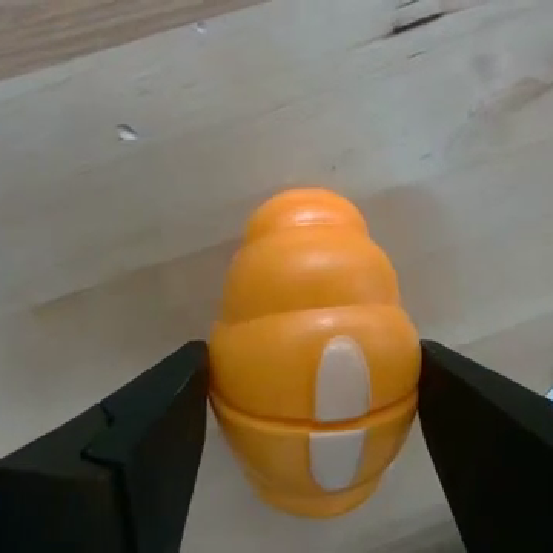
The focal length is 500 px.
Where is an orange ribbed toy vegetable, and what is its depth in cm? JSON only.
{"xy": [314, 338], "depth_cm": 8.8}
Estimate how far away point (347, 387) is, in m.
0.089
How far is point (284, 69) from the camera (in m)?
0.103
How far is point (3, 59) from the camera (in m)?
0.095
